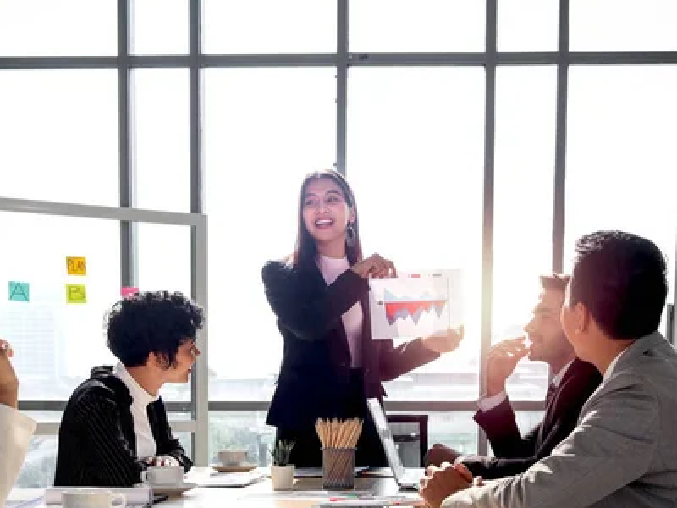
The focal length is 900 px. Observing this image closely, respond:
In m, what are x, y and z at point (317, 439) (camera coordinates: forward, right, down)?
(2.88, -0.07, 0.60)

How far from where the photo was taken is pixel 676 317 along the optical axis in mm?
4372

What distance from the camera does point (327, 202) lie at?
3.06 meters

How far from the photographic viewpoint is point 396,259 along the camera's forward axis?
4.82 meters

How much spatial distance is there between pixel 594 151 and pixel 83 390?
11.1 ft

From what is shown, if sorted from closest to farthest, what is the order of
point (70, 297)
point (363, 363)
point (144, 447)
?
point (144, 447)
point (363, 363)
point (70, 297)

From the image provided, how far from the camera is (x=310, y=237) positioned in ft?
10.2

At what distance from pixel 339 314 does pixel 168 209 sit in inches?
83.7

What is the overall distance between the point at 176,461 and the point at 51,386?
2.18 meters

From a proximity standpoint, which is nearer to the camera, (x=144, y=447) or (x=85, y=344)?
(x=144, y=447)

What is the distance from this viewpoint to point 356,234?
321 centimetres

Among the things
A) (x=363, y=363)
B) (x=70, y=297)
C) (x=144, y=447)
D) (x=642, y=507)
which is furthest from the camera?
(x=70, y=297)

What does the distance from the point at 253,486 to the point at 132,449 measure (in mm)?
340

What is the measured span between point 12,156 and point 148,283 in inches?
40.7

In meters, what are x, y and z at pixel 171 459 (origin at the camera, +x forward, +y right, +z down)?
(2.36, -0.44, 0.55)

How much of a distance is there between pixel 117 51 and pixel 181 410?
1933 millimetres

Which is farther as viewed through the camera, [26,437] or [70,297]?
[70,297]

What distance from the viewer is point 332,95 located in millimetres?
4810

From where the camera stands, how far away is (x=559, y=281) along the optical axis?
2.57 metres

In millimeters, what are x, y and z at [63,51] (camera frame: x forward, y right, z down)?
(4763, -1478, -1087)

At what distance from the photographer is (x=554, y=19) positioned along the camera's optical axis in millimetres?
4770

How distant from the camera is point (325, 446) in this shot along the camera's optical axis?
2.25 metres

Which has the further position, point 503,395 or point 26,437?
point 503,395
